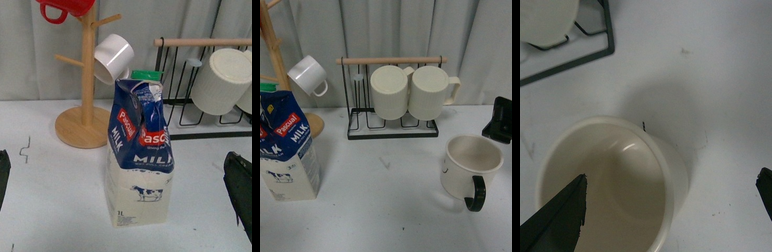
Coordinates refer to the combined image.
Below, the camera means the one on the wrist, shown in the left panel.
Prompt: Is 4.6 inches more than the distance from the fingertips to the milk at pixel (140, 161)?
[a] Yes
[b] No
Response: b

